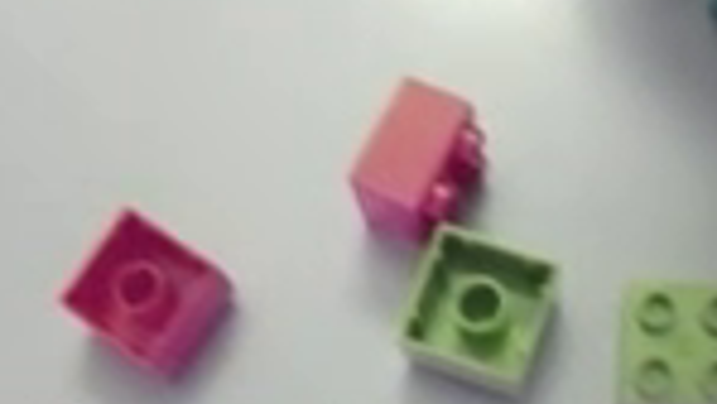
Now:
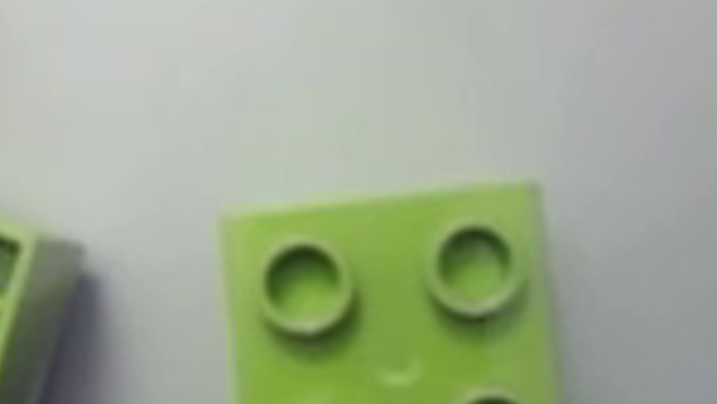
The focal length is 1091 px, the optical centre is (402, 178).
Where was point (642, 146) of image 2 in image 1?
out of view
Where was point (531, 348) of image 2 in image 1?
out of view
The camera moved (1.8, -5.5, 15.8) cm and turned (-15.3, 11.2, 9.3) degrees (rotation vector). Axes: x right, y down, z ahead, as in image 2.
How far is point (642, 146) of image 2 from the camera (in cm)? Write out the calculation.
In image 1: out of view, so can't triangulate
Depth ~ 12.6 cm
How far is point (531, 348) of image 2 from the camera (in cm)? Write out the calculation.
In image 1: out of view, so can't triangulate
Depth ~ 10.4 cm
